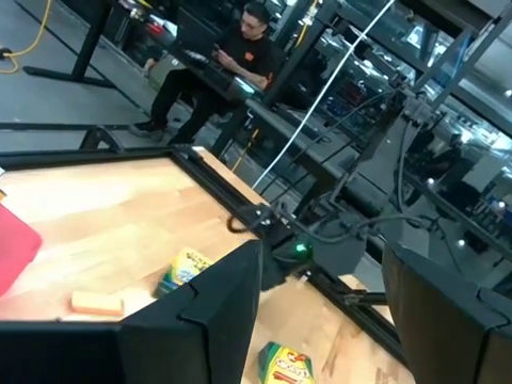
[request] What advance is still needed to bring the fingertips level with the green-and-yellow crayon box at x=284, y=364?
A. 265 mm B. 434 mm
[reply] A
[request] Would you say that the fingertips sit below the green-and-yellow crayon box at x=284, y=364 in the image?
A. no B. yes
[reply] A
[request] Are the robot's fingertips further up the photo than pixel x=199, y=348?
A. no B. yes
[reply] B
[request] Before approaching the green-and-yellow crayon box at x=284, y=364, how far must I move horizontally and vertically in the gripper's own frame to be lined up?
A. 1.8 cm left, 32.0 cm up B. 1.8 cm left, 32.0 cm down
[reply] B
